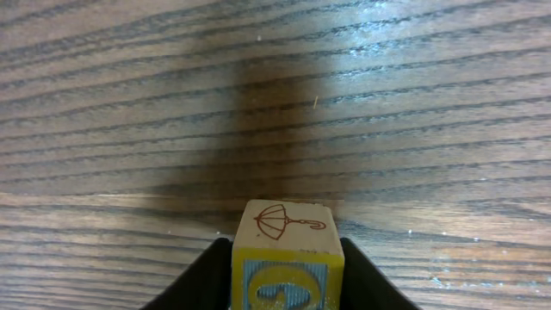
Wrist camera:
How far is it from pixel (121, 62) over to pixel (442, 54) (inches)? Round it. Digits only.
4
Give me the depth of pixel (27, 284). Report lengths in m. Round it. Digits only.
0.12
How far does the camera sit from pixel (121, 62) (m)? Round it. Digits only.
0.09
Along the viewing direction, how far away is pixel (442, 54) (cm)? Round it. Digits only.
9
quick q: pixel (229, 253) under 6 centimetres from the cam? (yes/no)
no
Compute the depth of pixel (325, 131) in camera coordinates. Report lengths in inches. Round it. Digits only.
4
